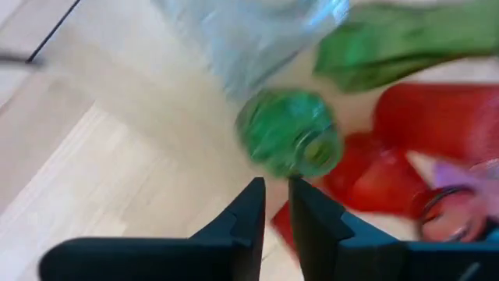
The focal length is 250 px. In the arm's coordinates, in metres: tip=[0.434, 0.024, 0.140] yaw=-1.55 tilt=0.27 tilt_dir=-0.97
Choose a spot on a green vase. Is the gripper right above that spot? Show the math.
Green vase: at (290, 137)
Spot straight below the gripper: (247, 155)
Error right in the picture: about 0.021 m
Error up in the picture: about 0.015 m
Picture right, in the arm's axes = (cos(yaw), sin(yaw)) = (cos(-1.55), sin(-1.55)) = (0.021, -1.000)
Picture up, in the arm's axes = (-sin(yaw), cos(yaw)) = (1.000, 0.021)
Move = error right * picture right + error up * picture up = 0.021 * (0.021, -1.000) + 0.015 * (1.000, 0.021) = (0.015, -0.021) m
Goal = tip + move = (0.434, 0.024) + (0.015, -0.021) = (0.449, 0.003) m
Distance to move = sqrt(0.015^2 + (-0.021)^2) = 0.026 m
Lined up (within 0.02 m)? 0.026 >= 0.02, so no
